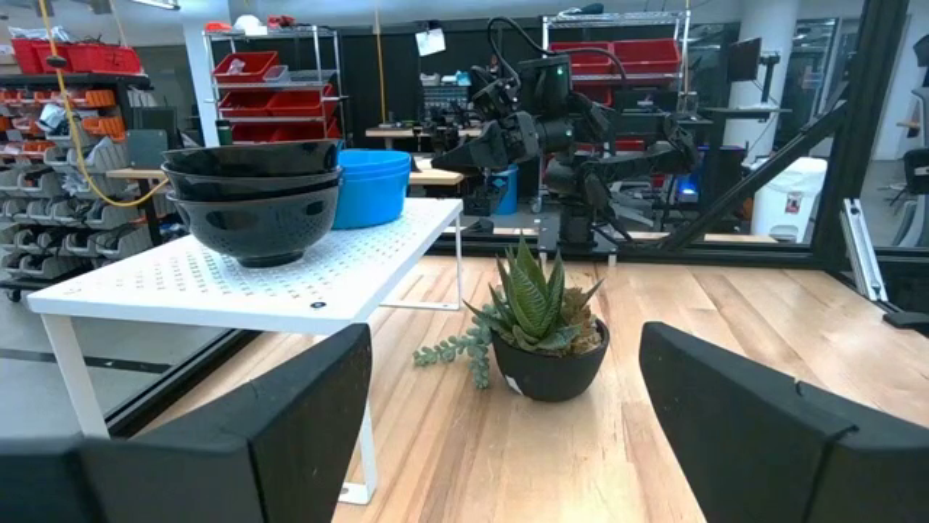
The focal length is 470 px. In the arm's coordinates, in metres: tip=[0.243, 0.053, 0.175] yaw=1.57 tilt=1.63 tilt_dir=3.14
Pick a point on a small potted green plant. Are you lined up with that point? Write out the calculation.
Small potted green plant: at (546, 334)
Going straight down, the gripper lands: below the image
Gap right in the image: about 0.051 m
Gap up in the image: about 0.248 m
Image right, in the arm's axes = (cos(yaw), sin(yaw)) = (cos(1.57), sin(1.57)) = (0.001, 1.000)
Image up, in the arm's axes = (-sin(yaw), cos(yaw)) = (-1.000, 0.001)
Move = gap right * image right + gap up * image up = 0.051 * (0.001, 1.000) + 0.248 * (-1.000, 0.001) = (-0.248, 0.051) m
Target = tip + move = (0.243, 0.053) + (-0.248, 0.051) = (-0.005, 0.104) m
Length of the move = sqrt((-0.248)^2 + 0.051^2) = 0.253 m
Lined up (within 0.02 m)? 0.253 >= 0.02, so no
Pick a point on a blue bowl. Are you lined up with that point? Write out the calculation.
Blue bowl: at (372, 196)
Going straight down, the gripper lands: below the image
Gap right in the image: about -0.101 m
Gap up in the image: about 0.345 m
Image right, in the arm's axes = (cos(yaw), sin(yaw)) = (cos(1.57), sin(1.57)) = (0.001, 1.000)
Image up, in the arm's axes = (-sin(yaw), cos(yaw)) = (-1.000, 0.001)
Move = gap right * image right + gap up * image up = -0.101 * (0.001, 1.000) + 0.345 * (-1.000, 0.001) = (-0.345, -0.101) m
Target = tip + move = (0.243, 0.053) + (-0.345, -0.101) = (-0.102, -0.048) m
Length of the move = sqrt((-0.345)^2 + (-0.101)^2) = 0.359 m
Lined up (within 0.02 m)? 0.359 >= 0.02, so no
